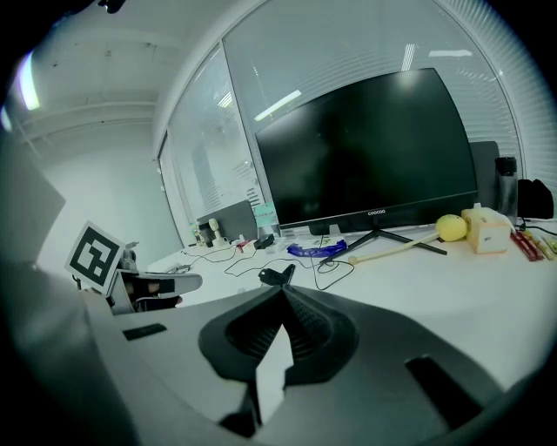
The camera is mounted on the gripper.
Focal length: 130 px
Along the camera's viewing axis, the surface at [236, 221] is 31.3 in out.
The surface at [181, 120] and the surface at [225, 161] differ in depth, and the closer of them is the surface at [225, 161].
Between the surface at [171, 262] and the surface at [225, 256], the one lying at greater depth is the surface at [171, 262].
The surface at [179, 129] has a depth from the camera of 42.7 in.
